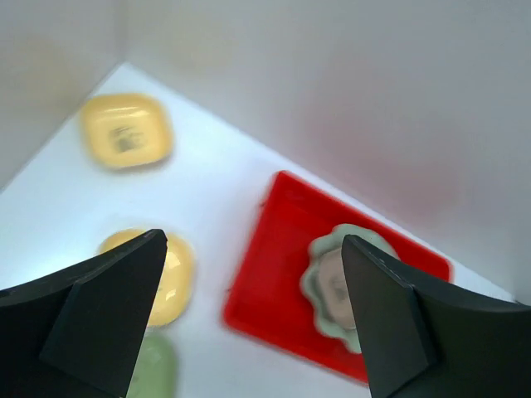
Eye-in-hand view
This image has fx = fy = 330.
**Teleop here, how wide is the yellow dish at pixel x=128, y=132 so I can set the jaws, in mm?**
136

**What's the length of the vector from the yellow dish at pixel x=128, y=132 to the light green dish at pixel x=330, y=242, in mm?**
421

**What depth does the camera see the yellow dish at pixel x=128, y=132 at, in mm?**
588

